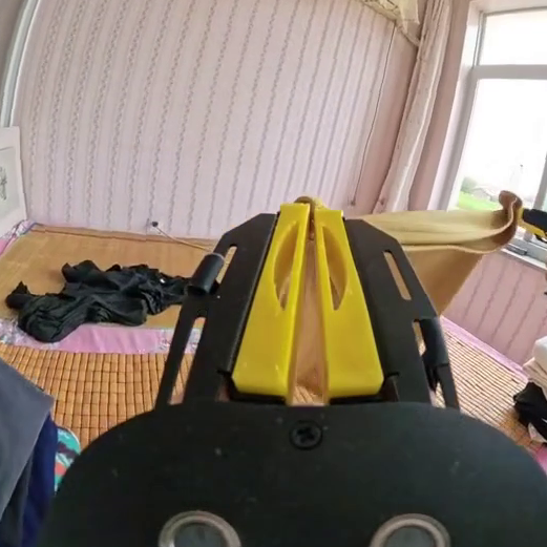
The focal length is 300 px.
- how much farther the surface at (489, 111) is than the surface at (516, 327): 0.3 m
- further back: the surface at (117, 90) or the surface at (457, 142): the surface at (457, 142)
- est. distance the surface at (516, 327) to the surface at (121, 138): 2.7 m
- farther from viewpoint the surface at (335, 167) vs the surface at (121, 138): the surface at (335, 167)
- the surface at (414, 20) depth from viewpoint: 1.7 m
